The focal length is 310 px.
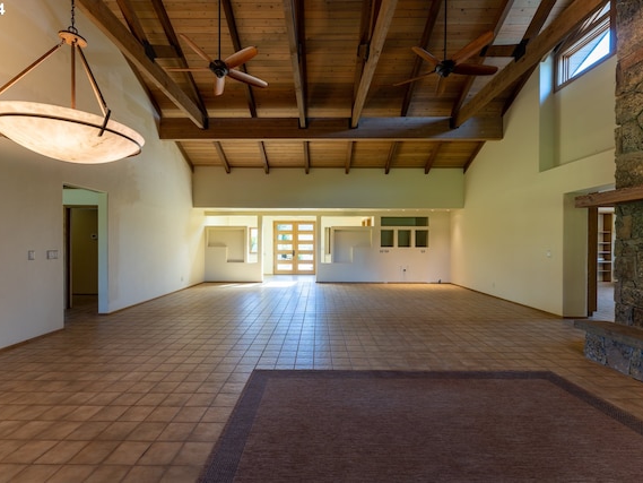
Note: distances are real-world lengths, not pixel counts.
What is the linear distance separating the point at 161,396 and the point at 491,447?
250 cm

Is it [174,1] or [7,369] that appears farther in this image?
[174,1]

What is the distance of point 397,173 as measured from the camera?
9.06m

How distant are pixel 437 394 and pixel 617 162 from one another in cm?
319

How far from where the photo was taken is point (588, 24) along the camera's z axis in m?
5.01

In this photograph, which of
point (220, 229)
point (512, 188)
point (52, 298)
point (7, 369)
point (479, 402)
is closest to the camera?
point (479, 402)

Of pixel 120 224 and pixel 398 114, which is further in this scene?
pixel 398 114

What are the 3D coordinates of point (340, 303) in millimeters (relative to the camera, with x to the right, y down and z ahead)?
(405, 1335, 6724)

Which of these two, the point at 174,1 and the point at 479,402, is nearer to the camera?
the point at 479,402

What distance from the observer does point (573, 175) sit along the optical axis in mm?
5057

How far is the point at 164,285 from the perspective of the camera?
24.0ft

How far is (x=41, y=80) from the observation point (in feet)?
12.8

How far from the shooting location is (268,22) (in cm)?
517

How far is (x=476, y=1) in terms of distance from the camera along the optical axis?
4928 millimetres

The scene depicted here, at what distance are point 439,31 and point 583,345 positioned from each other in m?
5.18

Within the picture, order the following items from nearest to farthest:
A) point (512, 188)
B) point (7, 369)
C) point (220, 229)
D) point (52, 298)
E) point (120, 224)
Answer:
point (7, 369) < point (52, 298) < point (120, 224) < point (512, 188) < point (220, 229)

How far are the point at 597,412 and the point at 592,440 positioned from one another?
0.47m

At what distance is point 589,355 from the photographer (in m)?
3.51

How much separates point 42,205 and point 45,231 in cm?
34

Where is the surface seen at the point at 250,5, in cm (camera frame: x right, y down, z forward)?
(-113, -373, 492)

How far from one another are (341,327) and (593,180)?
14.2 ft

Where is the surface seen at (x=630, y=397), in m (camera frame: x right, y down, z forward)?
(2.57, 1.30, 2.67)

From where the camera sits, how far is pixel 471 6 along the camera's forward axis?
196 inches
